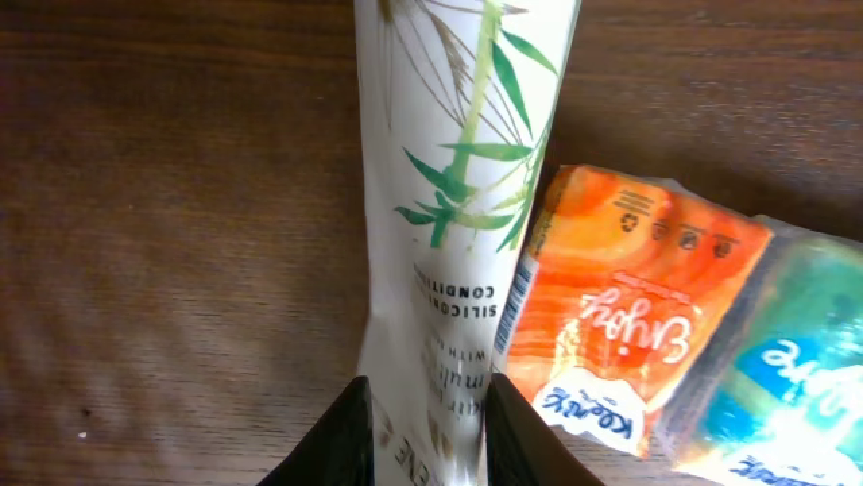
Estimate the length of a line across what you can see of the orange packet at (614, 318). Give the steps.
True size ≈ 6.7 cm
Opposite edges: (567, 430), (669, 191)
Apparent size = √((669 − 567)² + (430 − 191)²) = 260 px
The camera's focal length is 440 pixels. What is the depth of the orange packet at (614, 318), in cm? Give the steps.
Depth = focal length × true size / apparent size = 440 × 6.7 / 260 = 11.3 cm
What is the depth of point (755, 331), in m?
0.107
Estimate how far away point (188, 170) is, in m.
0.137
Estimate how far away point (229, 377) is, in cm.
15.9
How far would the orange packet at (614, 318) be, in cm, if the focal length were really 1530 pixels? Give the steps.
Depth = focal length × true size / apparent size = 1530 × 6.7 / 260 = 39.4 cm
